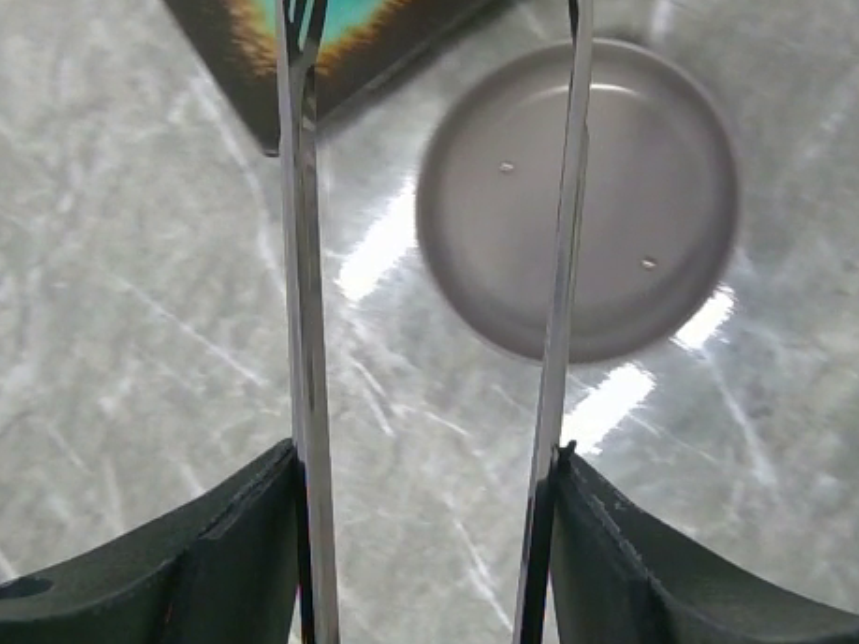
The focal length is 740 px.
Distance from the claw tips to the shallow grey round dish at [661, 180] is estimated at 163 millimeters.
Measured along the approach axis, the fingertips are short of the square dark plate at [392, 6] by 175 millimeters.
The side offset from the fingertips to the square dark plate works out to 19 millimeters left.
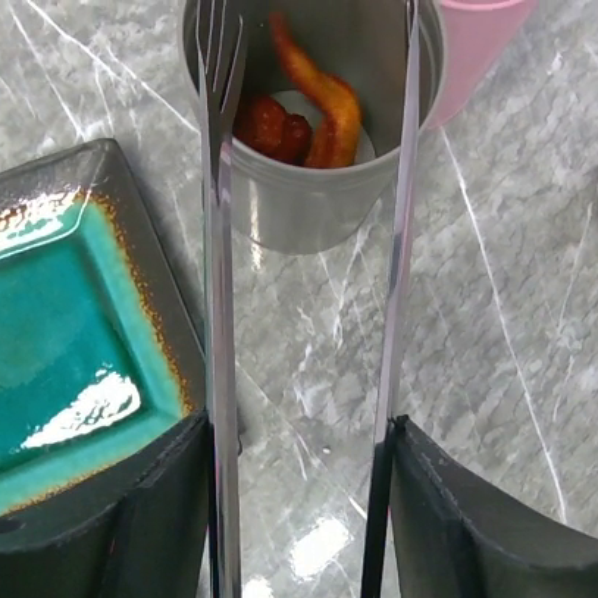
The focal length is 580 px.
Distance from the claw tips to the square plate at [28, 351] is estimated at 263 millimeters.
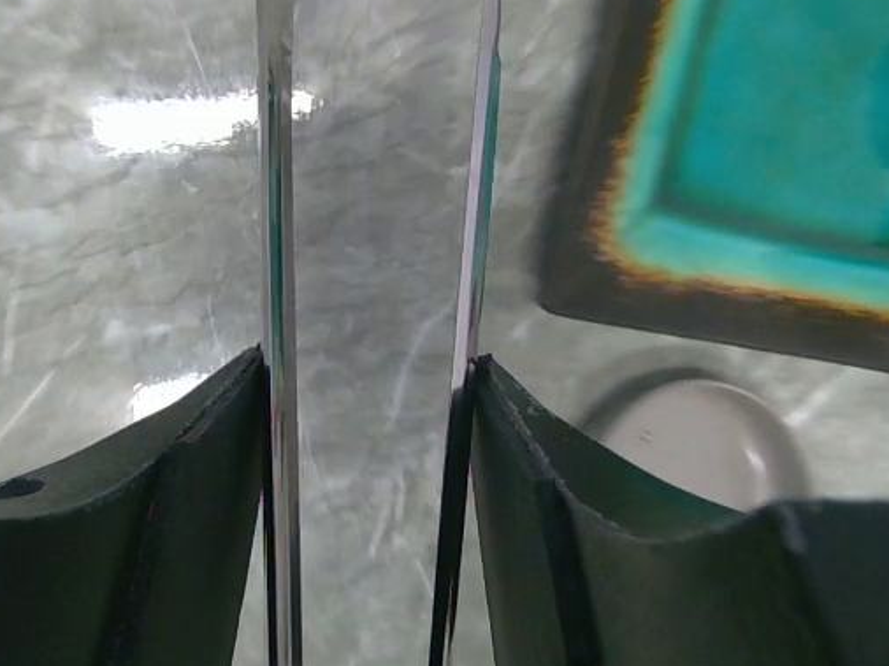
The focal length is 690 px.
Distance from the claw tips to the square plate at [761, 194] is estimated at 195 millimeters.
